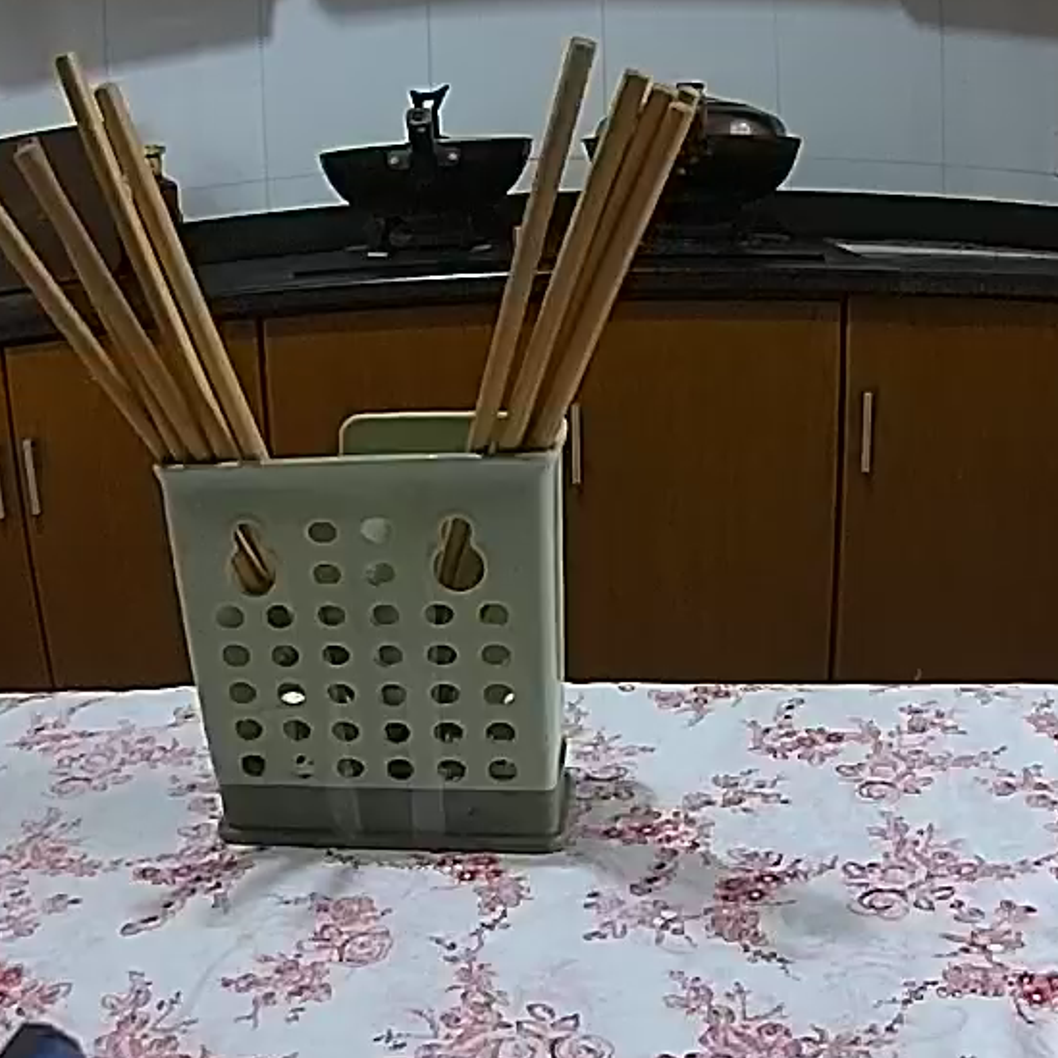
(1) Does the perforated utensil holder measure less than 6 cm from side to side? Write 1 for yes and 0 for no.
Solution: 0
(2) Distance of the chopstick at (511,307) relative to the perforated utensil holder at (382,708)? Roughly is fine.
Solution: Approximately 15 cm.
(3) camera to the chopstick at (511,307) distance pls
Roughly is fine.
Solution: Approximately 33 cm.
